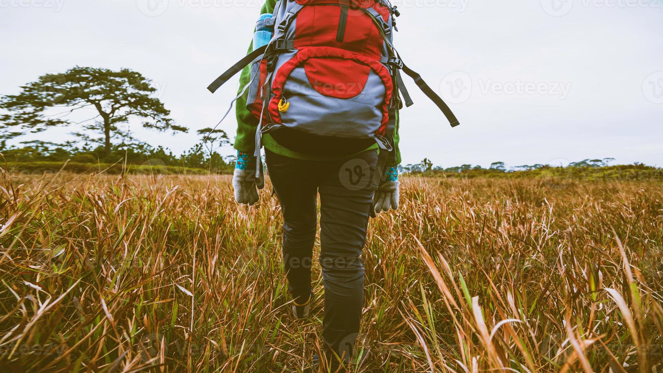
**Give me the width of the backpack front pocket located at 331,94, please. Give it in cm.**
About 35.4 centimeters across.

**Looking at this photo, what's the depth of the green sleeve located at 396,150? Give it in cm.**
About 127.1 centimeters from the camera.

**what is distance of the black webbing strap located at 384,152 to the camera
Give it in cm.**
Somewhere near 112.5 centimeters.

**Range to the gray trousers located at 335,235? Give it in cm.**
Depth: 110.5 centimeters.

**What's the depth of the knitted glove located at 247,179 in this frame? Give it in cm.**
It's 128.9 centimeters away.

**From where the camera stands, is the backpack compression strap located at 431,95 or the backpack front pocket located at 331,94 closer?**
The backpack front pocket is nearer.

